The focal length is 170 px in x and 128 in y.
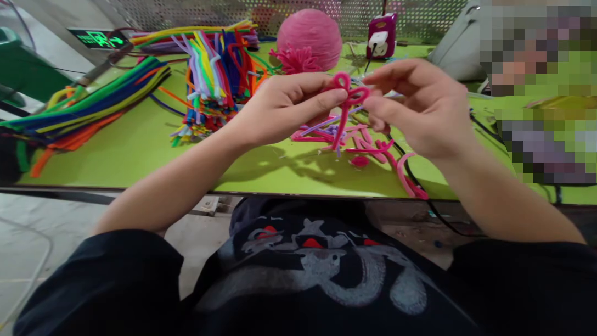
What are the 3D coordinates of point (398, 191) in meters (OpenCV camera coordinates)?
(0.144, 0.045, 0.244)

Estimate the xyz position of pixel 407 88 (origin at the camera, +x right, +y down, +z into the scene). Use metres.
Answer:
(0.103, -0.100, 0.160)

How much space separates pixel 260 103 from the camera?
0.501ft

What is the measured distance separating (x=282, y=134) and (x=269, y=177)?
0.116 metres

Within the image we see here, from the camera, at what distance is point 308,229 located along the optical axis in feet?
0.969

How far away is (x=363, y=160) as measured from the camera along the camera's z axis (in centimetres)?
26.4

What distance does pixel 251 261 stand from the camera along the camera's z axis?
19.2cm

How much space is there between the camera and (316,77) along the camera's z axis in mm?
149

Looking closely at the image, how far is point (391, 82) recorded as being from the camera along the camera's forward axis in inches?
6.13

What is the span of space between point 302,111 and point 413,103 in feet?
0.370

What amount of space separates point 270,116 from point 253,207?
0.327 m

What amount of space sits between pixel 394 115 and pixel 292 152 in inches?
6.74

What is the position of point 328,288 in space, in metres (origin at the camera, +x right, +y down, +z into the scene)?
(0.028, 0.151, 0.164)

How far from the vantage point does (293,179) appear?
0.837 ft

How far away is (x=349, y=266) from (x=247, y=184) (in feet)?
0.595

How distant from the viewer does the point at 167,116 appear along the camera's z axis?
34.6 centimetres

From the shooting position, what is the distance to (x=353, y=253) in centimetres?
20.6
